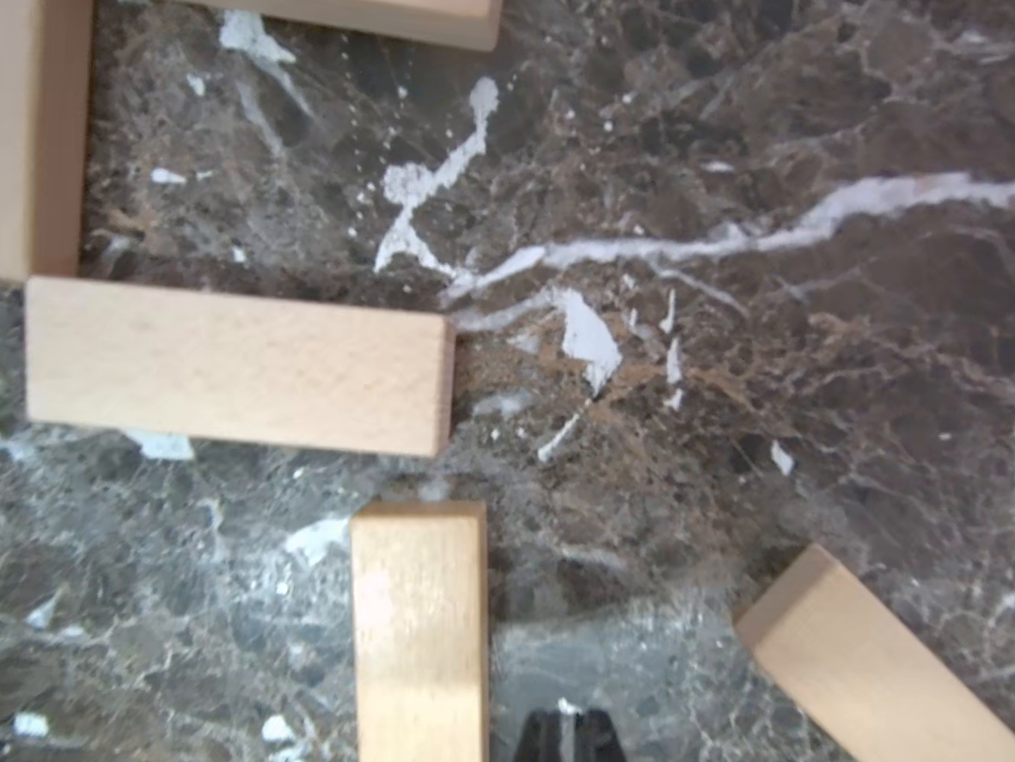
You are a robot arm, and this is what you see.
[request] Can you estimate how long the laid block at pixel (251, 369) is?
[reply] 0.091 m
